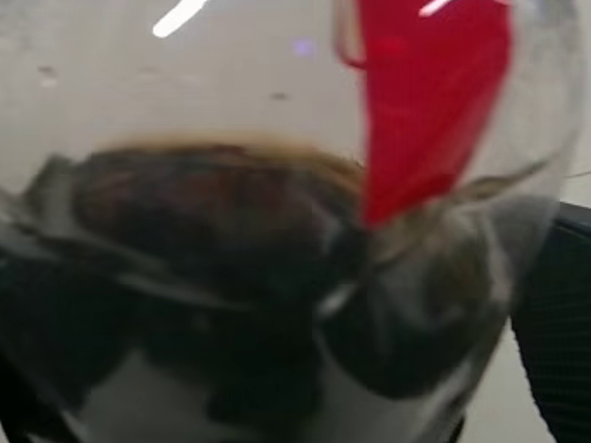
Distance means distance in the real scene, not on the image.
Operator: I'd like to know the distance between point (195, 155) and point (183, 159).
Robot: 0.004 meters
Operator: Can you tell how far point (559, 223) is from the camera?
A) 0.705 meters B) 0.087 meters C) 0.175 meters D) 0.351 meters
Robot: B
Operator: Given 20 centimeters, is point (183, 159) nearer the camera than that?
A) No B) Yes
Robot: B
